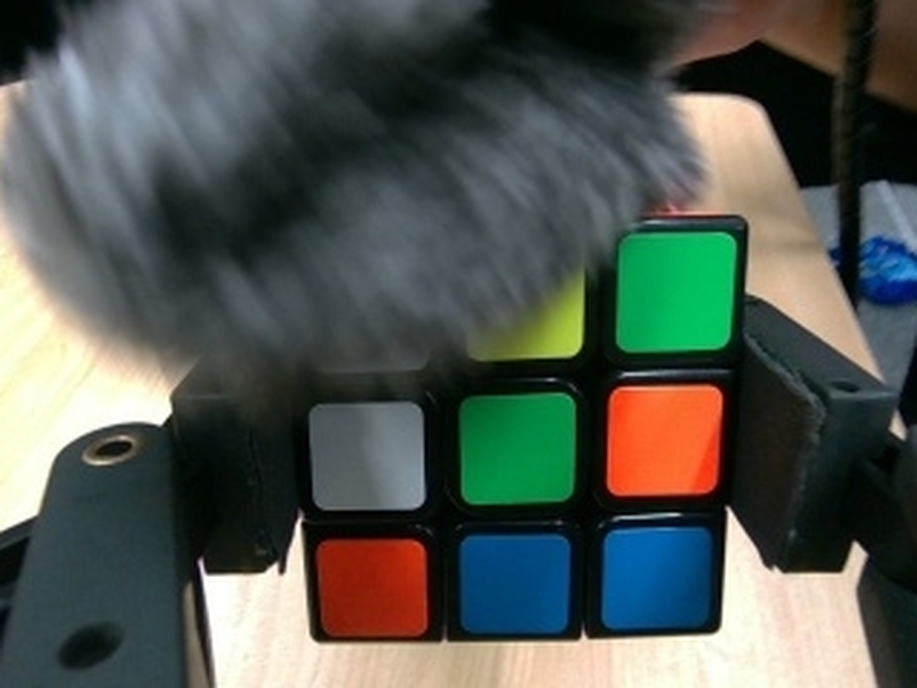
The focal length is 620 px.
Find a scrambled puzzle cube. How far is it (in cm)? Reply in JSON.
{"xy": [517, 474], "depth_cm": 8.7}
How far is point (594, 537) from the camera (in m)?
0.09
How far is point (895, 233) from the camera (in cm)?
133.5
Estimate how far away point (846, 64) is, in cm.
24.5
